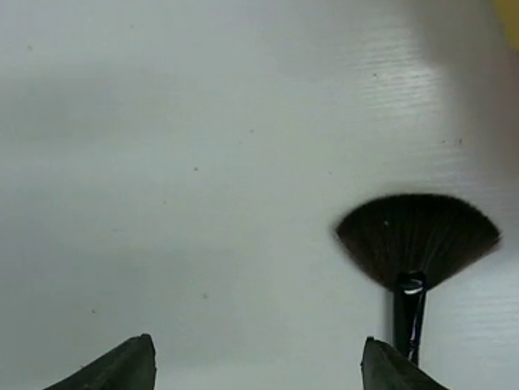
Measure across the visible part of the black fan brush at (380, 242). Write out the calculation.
Physical span ≈ 5.8 cm
Edges: (344, 217), (439, 282)
Apparent span = √((439 − 344)² + (282 − 217)²) = 115 px
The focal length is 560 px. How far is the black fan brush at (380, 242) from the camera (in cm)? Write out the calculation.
Depth = focal length × physical span / apparent span = 560 × 5.8 / 115 = 28.2 cm
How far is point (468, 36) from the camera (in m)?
0.252
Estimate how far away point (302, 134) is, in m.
0.266
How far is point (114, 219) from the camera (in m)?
0.279
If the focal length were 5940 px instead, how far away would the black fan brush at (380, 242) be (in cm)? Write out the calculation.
Depth = focal length × physical span / apparent span = 5940 × 5.8 / 115 = 299.6 cm
